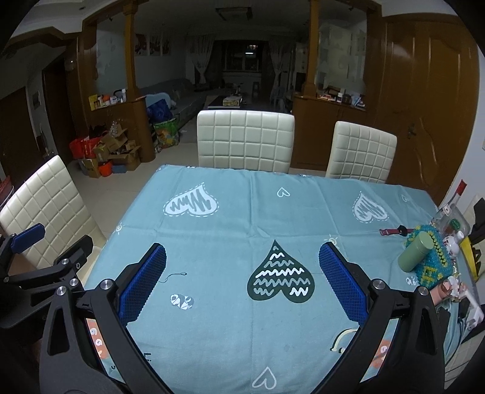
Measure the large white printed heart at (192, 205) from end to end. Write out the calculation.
Real size: about 14.0 cm
Edges: (171, 216), (212, 196)
Size in the image = sqrt((212 - 171)^2 + (216 - 196)^2) = 46 px
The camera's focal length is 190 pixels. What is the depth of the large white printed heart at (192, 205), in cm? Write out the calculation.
Distance = focal length * real size / size in the image = 190 * 14.0 / 46 = 57.8 cm
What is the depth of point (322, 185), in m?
0.65
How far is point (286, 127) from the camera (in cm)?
68.4
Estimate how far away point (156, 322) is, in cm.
27.8
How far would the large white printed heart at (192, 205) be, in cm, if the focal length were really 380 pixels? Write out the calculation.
Distance = focal length * real size / size in the image = 380 * 14.0 / 46 = 115.7 cm
